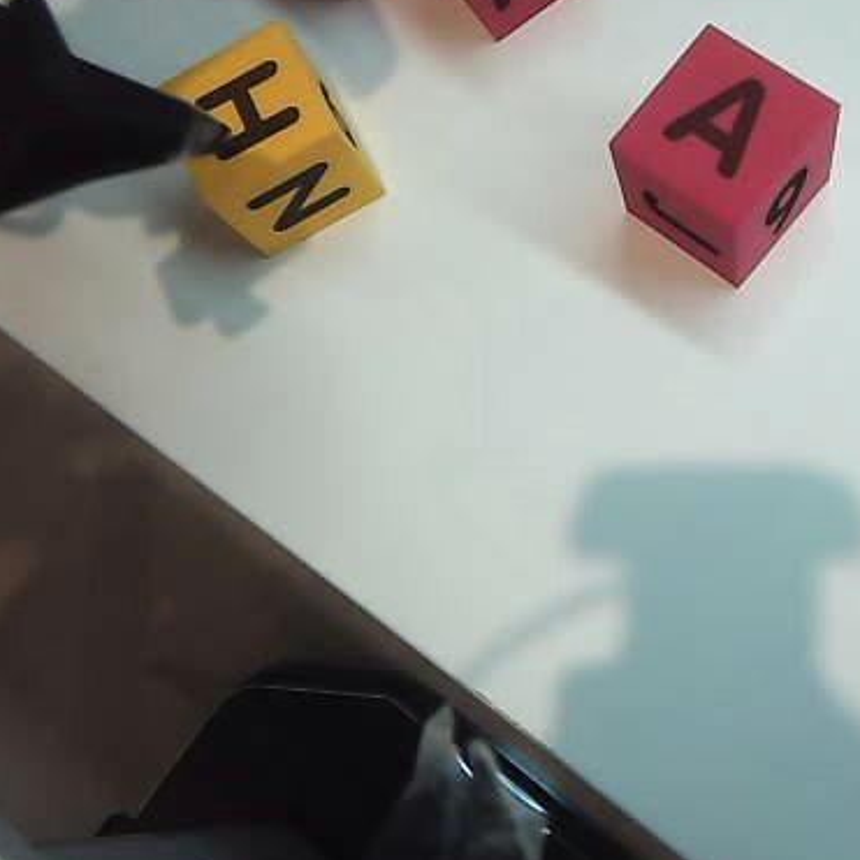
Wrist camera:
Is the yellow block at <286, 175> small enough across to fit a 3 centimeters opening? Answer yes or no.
No
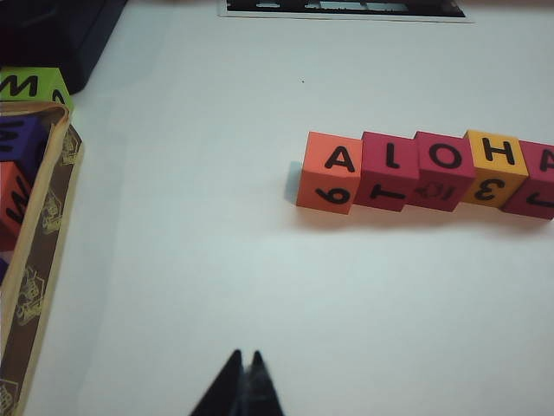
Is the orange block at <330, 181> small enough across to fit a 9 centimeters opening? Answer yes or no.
Yes
